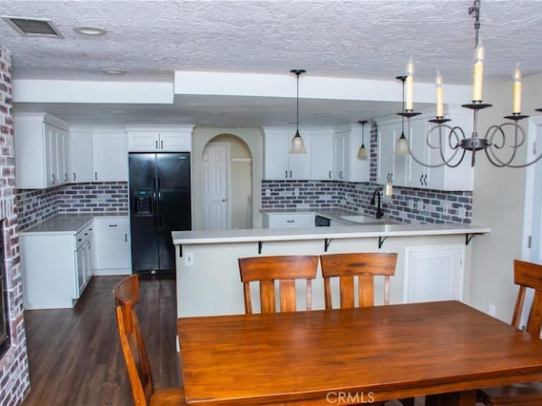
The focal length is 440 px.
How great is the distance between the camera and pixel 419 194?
4.95m

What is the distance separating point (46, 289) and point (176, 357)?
2.13m

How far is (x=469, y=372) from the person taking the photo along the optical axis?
179 centimetres

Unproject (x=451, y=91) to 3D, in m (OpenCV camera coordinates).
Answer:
(1.64, -1.02, 4.01)

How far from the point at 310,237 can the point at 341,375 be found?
1988mm

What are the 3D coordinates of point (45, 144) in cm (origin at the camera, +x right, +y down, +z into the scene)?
(-253, -66, 490)

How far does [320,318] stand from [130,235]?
4558mm

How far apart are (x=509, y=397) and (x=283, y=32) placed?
2176mm

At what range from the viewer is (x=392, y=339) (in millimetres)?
2100

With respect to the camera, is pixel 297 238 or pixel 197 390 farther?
pixel 297 238

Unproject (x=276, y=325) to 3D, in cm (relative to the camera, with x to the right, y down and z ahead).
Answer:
(3, 63, 226)

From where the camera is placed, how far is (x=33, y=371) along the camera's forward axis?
340cm

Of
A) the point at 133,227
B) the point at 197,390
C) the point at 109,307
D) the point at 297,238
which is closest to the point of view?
the point at 197,390

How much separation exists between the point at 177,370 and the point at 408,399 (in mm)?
1749

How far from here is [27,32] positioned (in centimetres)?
243

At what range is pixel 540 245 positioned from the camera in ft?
11.5

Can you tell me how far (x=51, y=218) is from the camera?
5997mm

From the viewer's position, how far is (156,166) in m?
6.25

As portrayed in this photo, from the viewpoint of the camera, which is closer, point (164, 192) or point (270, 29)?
point (270, 29)

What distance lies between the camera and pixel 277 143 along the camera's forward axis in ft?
22.4

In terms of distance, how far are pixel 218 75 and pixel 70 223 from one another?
10.4 feet

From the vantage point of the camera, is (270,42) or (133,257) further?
(133,257)

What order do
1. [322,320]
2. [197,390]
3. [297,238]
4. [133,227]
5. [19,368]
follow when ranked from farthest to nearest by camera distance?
[133,227] > [297,238] > [19,368] > [322,320] > [197,390]
